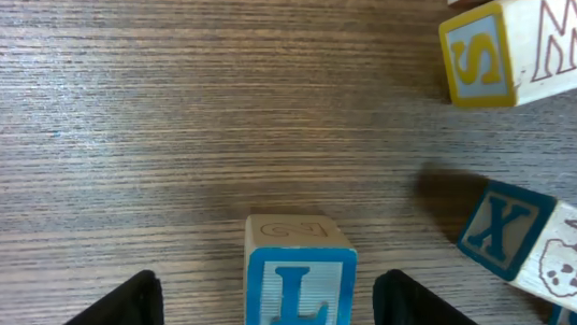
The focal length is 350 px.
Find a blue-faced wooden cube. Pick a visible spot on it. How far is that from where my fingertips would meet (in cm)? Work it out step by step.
Where the fingertips would meet: pixel (270, 289), depth ≈ 9.5 cm
Blue-faced wooden cube: pixel (300, 254), depth ≈ 9.8 cm
Ahead = object depth − fingertip depth = 9.8 − 9.5 = 0.3 cm
Right of the fingertips ≈ 0.8 cm
Down from the fingertips ≈ -0.9 cm
Distance = √(ahead² + right² + down²) = √(0.3² + 0.8² + (-0.9)²) = 1.2 cm
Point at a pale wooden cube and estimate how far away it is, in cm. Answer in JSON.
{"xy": [529, 45], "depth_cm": 9.4}
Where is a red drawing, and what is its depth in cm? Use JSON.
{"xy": [570, 281], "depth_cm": 10.8}
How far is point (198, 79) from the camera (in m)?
0.118
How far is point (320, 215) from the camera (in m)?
0.129
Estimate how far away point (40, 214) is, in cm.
12.0
